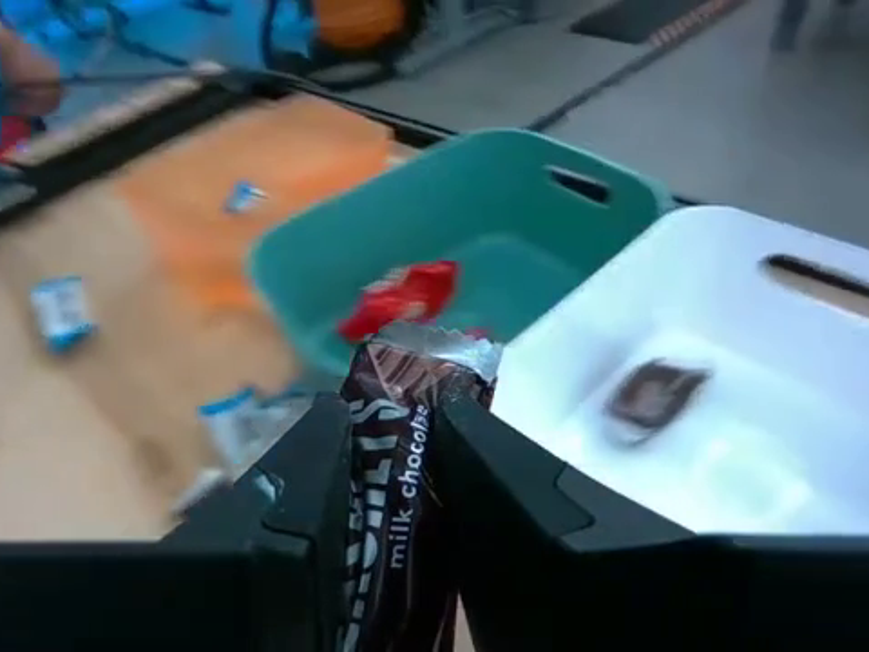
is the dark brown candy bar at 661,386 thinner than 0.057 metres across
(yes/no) Yes
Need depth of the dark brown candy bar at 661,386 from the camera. 0.298 metres
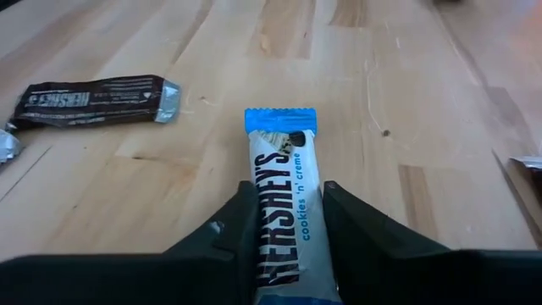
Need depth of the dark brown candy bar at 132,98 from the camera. 0.143 metres
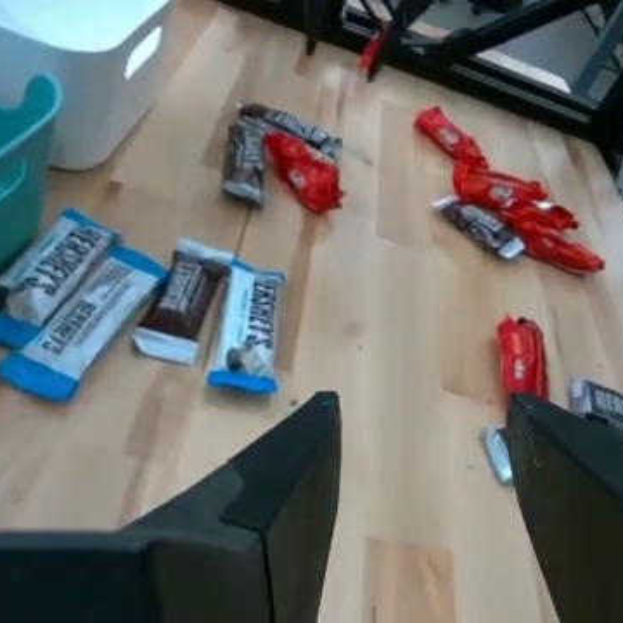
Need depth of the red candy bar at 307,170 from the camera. 0.392 metres
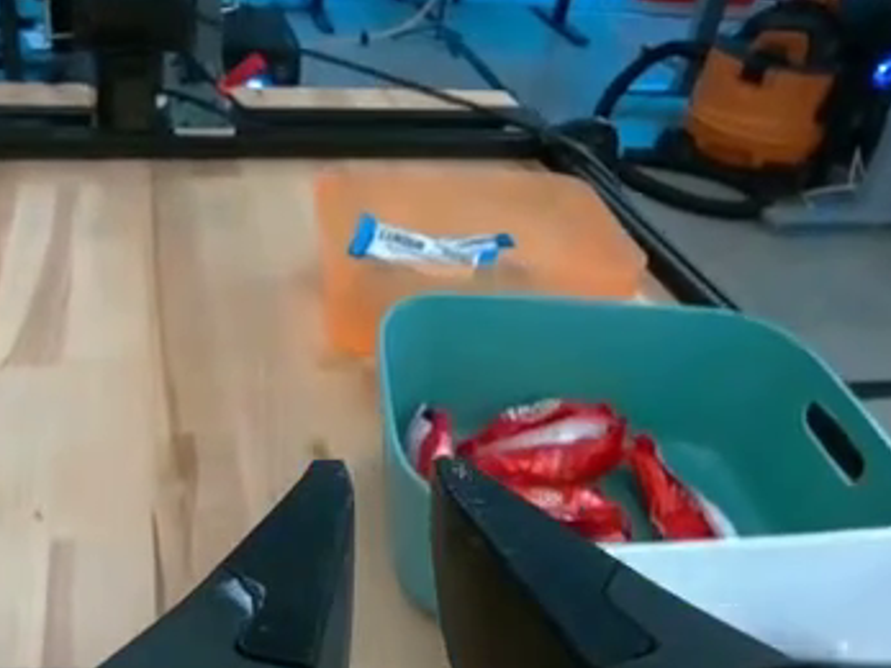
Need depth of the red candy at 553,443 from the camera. 0.395 metres
